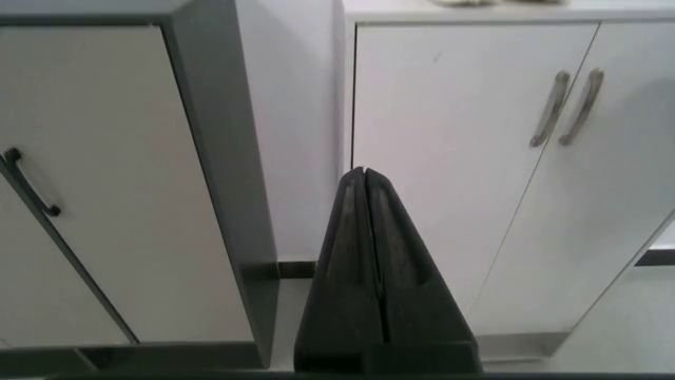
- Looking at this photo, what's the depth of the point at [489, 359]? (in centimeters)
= 78.5
